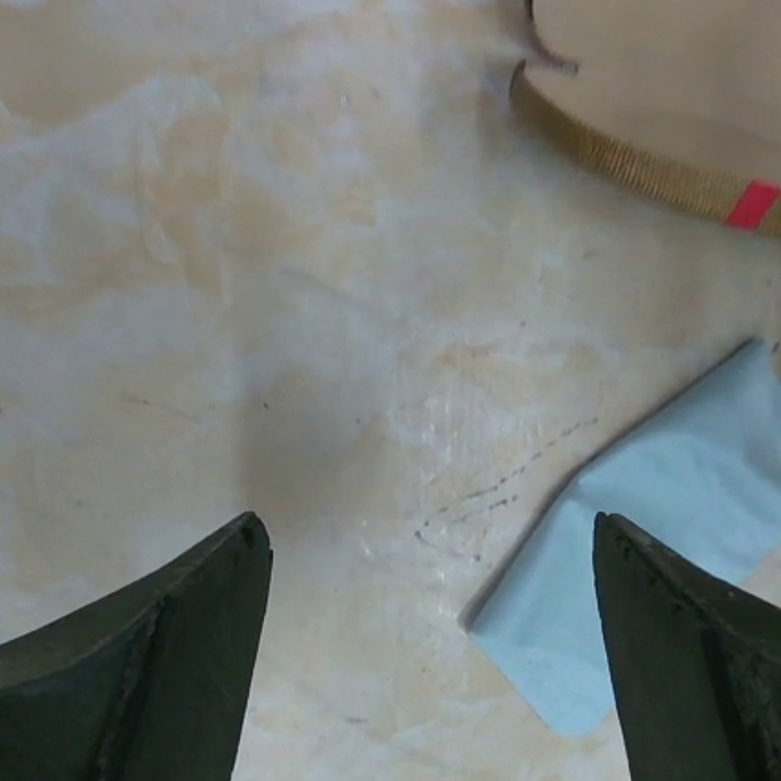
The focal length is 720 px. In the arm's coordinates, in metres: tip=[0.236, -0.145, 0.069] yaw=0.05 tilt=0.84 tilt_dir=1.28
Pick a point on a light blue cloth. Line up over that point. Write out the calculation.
Light blue cloth: pixel (721, 475)
Where the gripper would land: (364, 492)
Gap right in the picture ≈ 0.127 m
Gap up in the picture ≈ -0.002 m
Picture right, in the arm's axes = (cos(yaw), sin(yaw)) = (cos(0.05), sin(0.05)) = (0.999, 0.050)
Picture up, in the arm's axes = (-sin(yaw), cos(yaw)) = (-0.050, 0.999)
Move = gap right × picture right + gap up × picture up = 0.127 × (0.999, 0.050) + (-0.002) × (-0.050, 0.999) = (0.127, 0.004) m
New position = tip + move = (0.236, -0.145) + (0.127, 0.004) = (0.363, -0.141) m
Distance to move = √(0.127² + 0.004²) = 0.127 m
Already lined up (within 0.02 m)? 0.127 ≥ 0.02, so no
